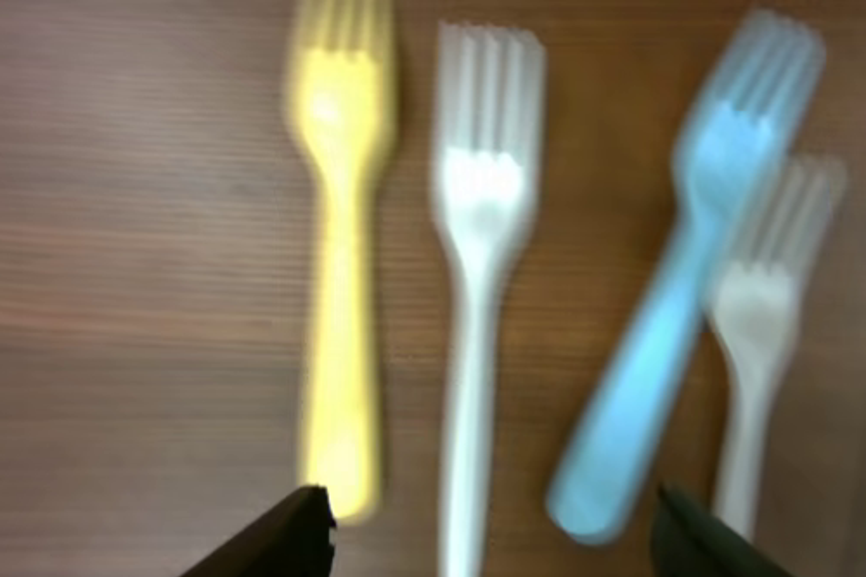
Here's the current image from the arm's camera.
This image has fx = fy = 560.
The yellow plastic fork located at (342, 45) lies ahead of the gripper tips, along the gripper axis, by 10.2 centimeters.
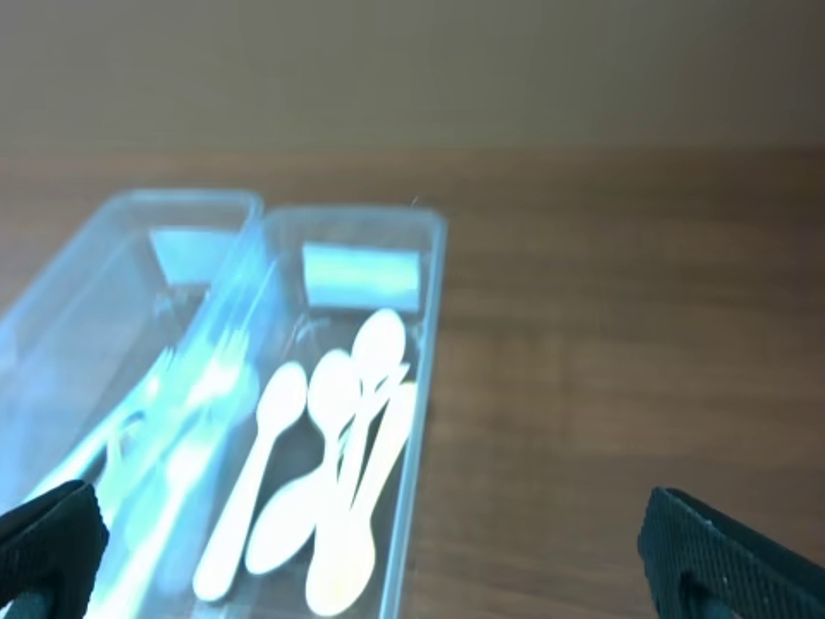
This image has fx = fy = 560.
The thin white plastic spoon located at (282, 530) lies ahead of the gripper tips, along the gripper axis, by 16.5 centimeters.
